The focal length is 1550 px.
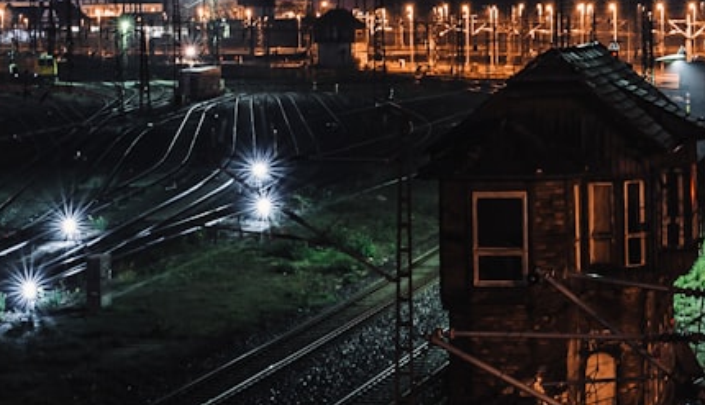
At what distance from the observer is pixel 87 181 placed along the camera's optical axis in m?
41.1

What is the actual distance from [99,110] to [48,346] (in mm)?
35855

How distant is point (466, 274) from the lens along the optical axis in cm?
1717

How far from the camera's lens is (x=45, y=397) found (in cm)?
2144

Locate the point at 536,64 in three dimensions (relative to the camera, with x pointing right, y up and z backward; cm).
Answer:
(225, 168, -1884)

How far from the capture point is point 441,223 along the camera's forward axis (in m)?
17.2

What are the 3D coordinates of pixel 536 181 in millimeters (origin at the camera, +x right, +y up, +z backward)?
(2019, 233, -16901)

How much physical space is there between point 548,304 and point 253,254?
16.5 meters

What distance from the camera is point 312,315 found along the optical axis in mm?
27203

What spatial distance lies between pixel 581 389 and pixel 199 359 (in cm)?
849

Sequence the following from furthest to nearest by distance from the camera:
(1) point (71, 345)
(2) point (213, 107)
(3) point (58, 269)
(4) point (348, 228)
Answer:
(2) point (213, 107) → (4) point (348, 228) → (3) point (58, 269) → (1) point (71, 345)

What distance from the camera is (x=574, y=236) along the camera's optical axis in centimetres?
1705

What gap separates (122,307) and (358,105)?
111 feet

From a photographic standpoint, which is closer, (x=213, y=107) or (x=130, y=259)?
(x=130, y=259)

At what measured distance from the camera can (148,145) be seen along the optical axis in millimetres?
48307

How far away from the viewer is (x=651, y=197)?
17754 millimetres

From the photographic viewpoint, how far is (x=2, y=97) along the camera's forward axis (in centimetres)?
6798

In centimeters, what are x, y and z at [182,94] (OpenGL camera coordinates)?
(-692, 443, -6379)

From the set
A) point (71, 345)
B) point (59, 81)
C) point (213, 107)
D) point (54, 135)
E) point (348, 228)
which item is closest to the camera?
point (71, 345)

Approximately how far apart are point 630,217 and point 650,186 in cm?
49

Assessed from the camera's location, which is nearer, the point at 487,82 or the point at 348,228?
the point at 348,228

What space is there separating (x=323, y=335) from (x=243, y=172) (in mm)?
16568

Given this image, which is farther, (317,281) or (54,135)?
(54,135)
